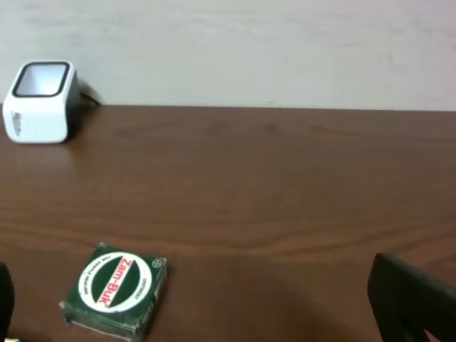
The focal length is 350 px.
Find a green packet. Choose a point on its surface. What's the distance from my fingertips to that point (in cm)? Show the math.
Where the fingertips would meet: at (183, 293), depth ≈ 9.5 cm
Green packet: at (109, 304), depth ≈ 24.9 cm
Ahead = object depth - fingertip depth = 24.9 - 9.5 = 15.4 cm
Right of the fingertips ≈ -5.3 cm
Down from the fingertips ≈ 6.5 cm
Distance = sqrt(ahead^2 + right^2 + down^2) = sqrt(15.4^2 + (-5.3)^2 + 6.5^2) = 17.5 cm
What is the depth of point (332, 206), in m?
0.374
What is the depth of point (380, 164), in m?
0.444
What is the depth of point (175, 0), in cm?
52.0
